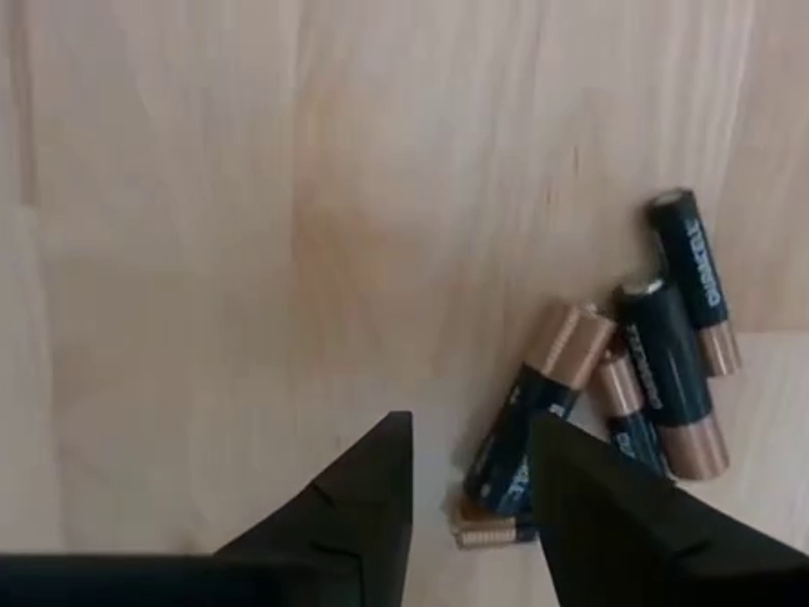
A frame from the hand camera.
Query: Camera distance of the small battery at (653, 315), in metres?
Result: Its depth is about 0.123 metres.
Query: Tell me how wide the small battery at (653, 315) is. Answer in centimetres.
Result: Roughly 1.4 centimetres.
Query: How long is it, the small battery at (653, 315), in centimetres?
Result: It comes to about 4.9 centimetres.
